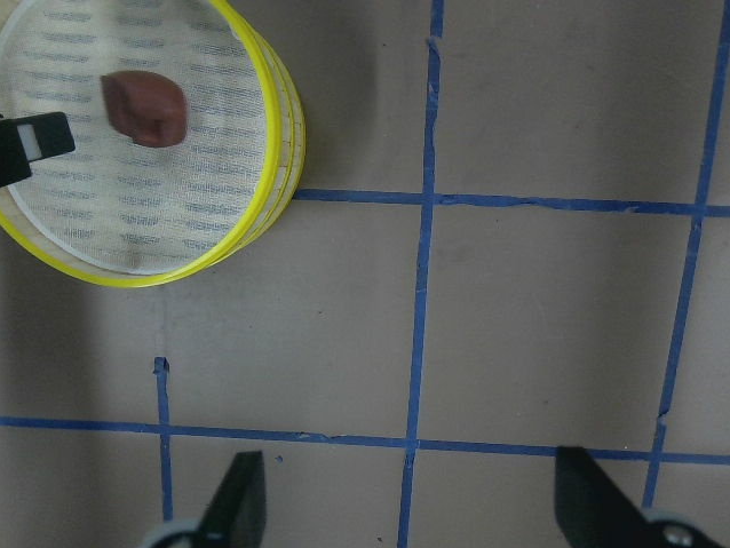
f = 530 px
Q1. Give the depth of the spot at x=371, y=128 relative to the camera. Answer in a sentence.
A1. It's roughly 45.8 centimeters from the lens.

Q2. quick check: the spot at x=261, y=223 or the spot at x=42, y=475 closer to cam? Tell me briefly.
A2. The spot at x=261, y=223.

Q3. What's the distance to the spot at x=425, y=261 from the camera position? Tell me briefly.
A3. 48.0 centimeters or so.

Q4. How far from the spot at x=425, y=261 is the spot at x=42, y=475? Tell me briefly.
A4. 44.9 centimeters or so.

